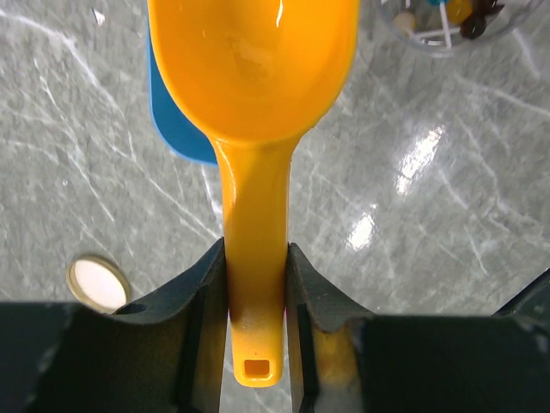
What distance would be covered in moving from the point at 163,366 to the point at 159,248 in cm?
32.8

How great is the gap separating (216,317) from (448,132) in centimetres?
21.8

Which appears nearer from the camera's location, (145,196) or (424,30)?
(424,30)

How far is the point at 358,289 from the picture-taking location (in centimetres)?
32.0

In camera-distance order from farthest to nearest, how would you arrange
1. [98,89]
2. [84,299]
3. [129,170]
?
[84,299] > [129,170] > [98,89]

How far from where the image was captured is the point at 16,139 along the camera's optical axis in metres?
0.354

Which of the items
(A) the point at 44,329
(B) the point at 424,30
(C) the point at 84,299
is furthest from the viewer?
(C) the point at 84,299

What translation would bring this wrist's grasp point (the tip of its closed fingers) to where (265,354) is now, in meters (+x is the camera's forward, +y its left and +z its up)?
(-0.014, -0.003, -0.041)

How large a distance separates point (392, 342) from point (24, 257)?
53.4cm

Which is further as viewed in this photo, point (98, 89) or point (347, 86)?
point (98, 89)

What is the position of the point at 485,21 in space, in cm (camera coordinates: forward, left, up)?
(19.8, -12.6, 11.1)

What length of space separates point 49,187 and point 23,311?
0.407 metres

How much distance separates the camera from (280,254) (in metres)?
0.121

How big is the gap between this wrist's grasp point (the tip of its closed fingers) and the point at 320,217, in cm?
15.5

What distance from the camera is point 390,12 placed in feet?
0.715

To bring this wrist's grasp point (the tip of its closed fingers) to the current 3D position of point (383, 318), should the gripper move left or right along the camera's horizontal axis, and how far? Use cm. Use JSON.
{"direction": "right", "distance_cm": 1.7}

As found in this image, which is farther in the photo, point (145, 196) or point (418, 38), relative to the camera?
point (145, 196)

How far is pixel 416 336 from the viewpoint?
3.3 centimetres

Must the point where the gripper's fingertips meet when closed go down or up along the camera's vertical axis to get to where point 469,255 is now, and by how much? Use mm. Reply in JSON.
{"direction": "down", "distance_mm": 21}

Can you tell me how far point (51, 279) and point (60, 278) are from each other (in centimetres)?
1.8

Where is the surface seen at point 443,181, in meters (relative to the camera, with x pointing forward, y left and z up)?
(0.256, -0.129, 0.020)

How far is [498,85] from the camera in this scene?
0.220m

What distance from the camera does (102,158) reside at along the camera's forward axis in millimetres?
334

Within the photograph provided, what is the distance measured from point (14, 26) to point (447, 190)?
395 mm

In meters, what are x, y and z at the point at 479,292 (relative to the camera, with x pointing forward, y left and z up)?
(0.288, -0.177, -0.072)

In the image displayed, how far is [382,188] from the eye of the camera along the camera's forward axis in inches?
10.67

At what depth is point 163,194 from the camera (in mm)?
333
